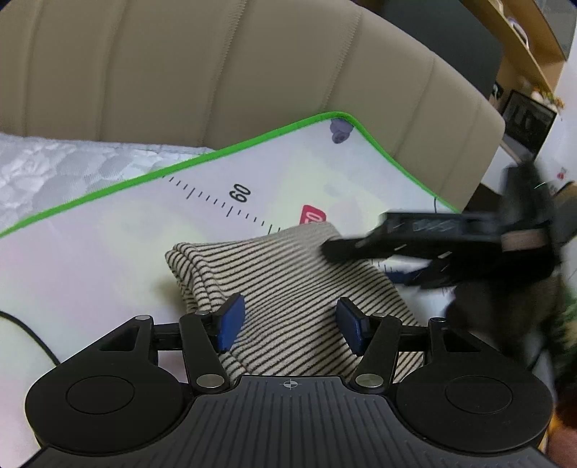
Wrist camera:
Depth ordering question: the point at 154,316 in front of the point at 396,127 relative to the camera?
Yes.
Point to the white green-edged measuring mat.
108,252
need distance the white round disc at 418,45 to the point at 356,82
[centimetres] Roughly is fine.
I can't see the white round disc here.
